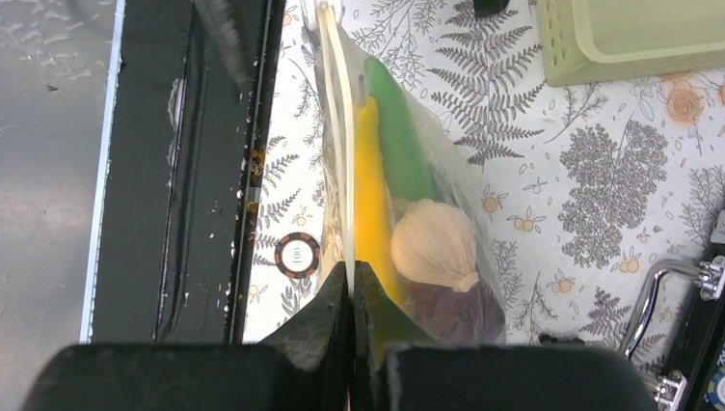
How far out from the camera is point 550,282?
356 millimetres

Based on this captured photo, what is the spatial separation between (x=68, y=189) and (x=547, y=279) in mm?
424

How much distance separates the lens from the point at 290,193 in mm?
360

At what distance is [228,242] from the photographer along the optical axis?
359 millimetres

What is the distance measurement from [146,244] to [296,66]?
0.20 m

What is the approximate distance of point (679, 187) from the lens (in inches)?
14.03

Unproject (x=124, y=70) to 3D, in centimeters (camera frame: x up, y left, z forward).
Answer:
(11.7, 20.7, 36.0)

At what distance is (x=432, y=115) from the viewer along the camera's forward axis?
35.9 centimetres

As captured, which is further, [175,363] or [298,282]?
[298,282]

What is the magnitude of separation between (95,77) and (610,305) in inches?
19.21

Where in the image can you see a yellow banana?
(371,196)

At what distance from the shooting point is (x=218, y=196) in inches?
14.17

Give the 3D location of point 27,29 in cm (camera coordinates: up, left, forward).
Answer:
(15.5, 29.6, 36.3)

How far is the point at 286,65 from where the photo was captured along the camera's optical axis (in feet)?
1.19

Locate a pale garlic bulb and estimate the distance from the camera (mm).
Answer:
[433,243], 203 mm

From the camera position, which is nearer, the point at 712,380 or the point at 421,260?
the point at 421,260

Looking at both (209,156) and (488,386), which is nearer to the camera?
(488,386)

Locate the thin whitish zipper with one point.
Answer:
(348, 127)

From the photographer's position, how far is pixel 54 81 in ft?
1.19

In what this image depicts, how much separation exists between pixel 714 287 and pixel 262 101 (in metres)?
0.39
